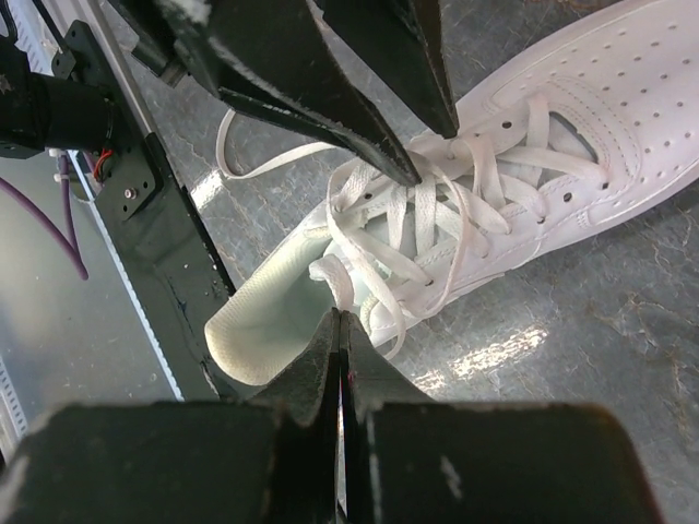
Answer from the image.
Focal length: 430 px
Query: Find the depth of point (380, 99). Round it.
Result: 0.28 metres
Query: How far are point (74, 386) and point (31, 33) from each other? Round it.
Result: 0.41 metres
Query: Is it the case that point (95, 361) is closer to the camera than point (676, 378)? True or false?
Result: false
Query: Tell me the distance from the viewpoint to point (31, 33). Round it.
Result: 0.47 metres
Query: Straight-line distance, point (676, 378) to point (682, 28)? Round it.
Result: 0.16 metres
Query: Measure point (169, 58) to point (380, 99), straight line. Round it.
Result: 0.17 metres
